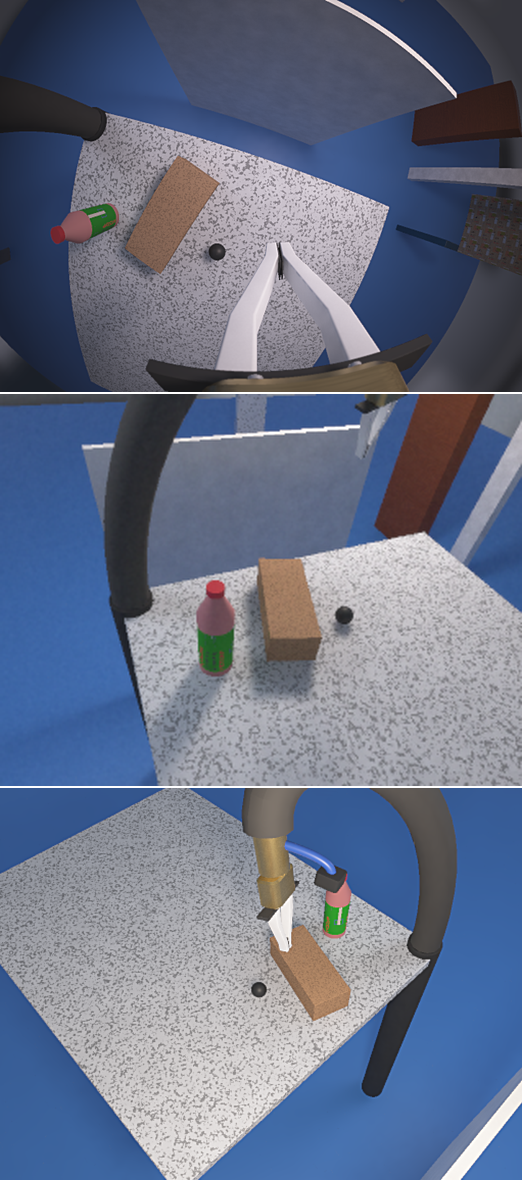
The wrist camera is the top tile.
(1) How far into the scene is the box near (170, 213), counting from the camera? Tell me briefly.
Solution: I'd say 0.382 m.
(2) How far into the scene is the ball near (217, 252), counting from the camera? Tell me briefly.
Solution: I'd say 0.436 m.
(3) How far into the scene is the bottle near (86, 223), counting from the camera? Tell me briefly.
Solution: I'd say 0.295 m.
